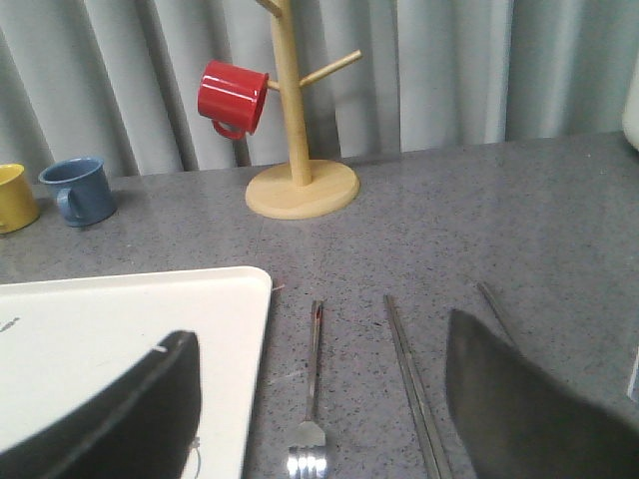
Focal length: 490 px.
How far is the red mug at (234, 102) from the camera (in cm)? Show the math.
True size ~ 7.4 cm
Edges: (197, 92), (262, 110)
Size in pixels = sqrt((262 - 197)**2 + (110 - 92)**2) = 67 px
Distance = focal length * true size / size in pixels = 490 * 7.4 / 67 = 54.1 cm
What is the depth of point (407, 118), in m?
0.701
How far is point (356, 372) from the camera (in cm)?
37.7
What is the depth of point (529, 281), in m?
0.444
